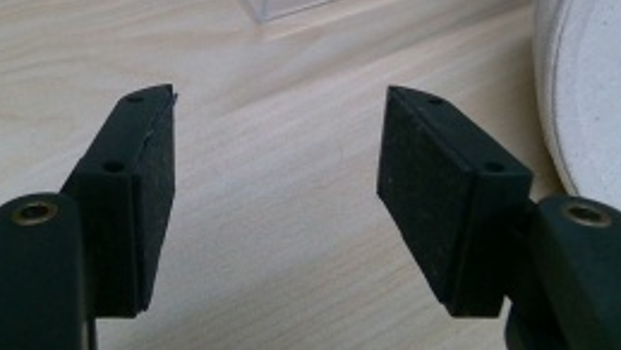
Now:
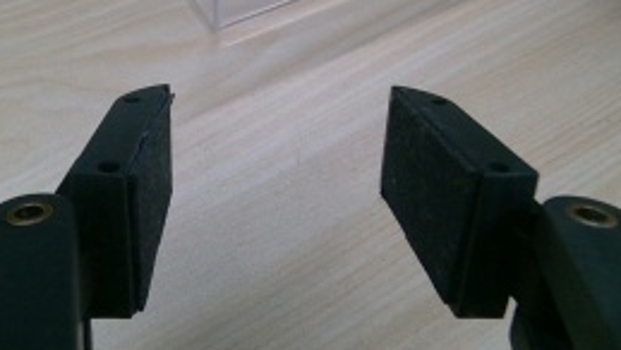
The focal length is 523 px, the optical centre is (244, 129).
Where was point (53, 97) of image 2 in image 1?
[99, 76]
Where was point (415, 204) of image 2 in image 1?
on the gripper
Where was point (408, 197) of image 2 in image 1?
on the gripper
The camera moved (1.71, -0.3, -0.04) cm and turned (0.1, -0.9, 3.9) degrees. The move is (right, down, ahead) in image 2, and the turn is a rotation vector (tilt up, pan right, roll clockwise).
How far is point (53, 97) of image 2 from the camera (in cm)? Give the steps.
Same point in image 1: (99, 76)
Lens distortion: small
With the camera's turn undone = (99, 76) rotated by (-0.1, 0.9, -3.9) degrees = (105, 87)
Parallax in x = 105 - 53 = 52 px
Pixels from centre = 105 - 244 = -139 px
Depth = (focal length · move right - pixels from centre · move ahead) / parallax = (523 · 1.71 - (-139) · (-0.04)) / 52 = (894.33 - 5.56) / 52 = 888.77 / 52 = 17.1 cm
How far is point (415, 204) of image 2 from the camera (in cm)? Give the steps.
Same point in image 1: it moves with the camera, so can't triangulate
Depth ≈ 9.2 cm
